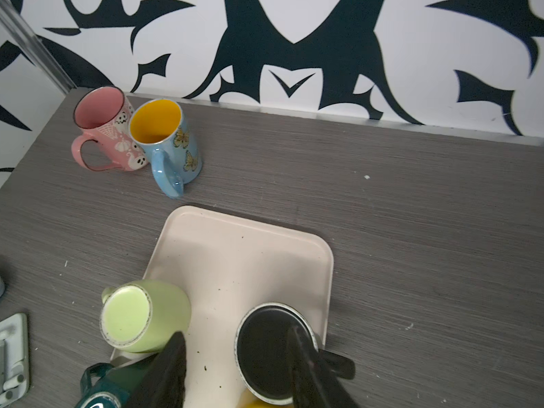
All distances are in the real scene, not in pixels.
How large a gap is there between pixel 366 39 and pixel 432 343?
0.408 m

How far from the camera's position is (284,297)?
33.1 centimetres

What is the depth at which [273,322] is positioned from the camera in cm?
23.2

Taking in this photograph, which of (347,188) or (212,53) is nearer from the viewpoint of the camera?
(347,188)

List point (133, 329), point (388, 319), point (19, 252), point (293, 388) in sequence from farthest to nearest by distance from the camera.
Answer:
point (19, 252) → point (388, 319) → point (133, 329) → point (293, 388)

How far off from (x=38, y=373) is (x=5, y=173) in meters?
0.459

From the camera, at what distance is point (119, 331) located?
8.51 inches

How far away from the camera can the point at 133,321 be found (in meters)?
0.221

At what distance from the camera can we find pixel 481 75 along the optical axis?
0.404 m

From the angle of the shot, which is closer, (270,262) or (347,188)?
(270,262)

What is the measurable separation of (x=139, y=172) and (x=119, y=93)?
0.136 m

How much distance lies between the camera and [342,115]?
49.9cm

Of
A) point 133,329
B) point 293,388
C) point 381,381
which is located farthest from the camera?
point 381,381

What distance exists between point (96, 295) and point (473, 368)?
514 millimetres

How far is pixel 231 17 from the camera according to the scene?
37.9cm

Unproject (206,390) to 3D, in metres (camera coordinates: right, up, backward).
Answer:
(-0.085, -0.224, -0.282)

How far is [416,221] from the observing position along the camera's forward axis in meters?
0.384

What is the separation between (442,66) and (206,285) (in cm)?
47.9

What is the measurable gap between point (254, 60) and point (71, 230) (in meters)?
0.450

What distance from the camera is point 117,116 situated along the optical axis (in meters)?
0.322

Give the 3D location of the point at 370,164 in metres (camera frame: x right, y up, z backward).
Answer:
(0.165, 0.064, -0.427)

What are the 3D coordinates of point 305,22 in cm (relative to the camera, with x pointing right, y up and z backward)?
(4.9, 26.5, -37.3)

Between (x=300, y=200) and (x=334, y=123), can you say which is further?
(x=334, y=123)
